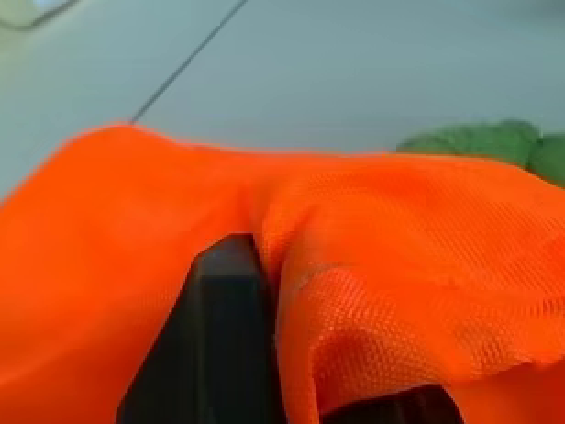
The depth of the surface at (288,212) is 8.3 cm.
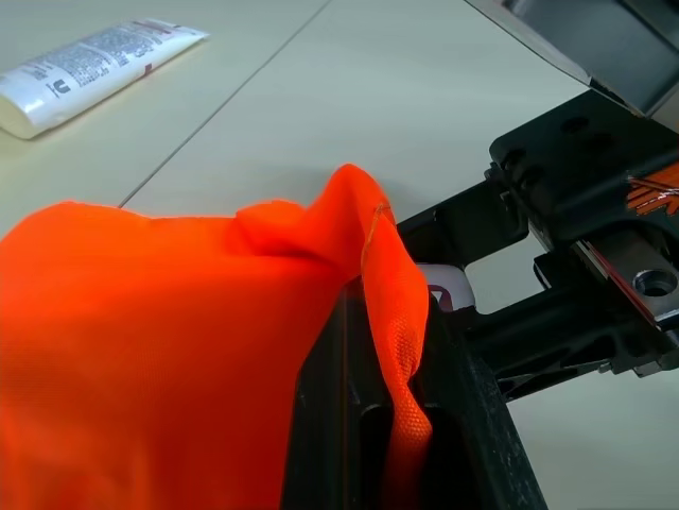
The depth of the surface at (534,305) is 9.2 cm.
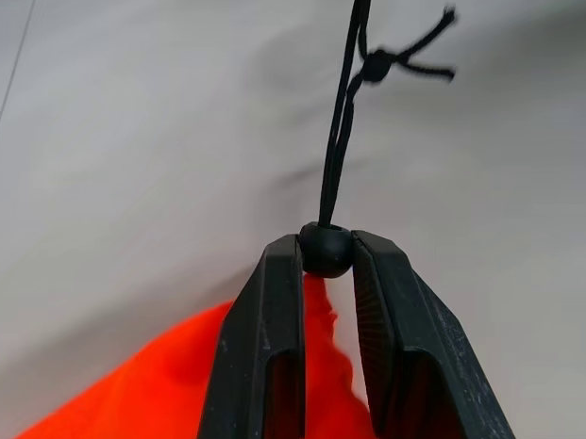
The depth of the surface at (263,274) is 7.5 cm.
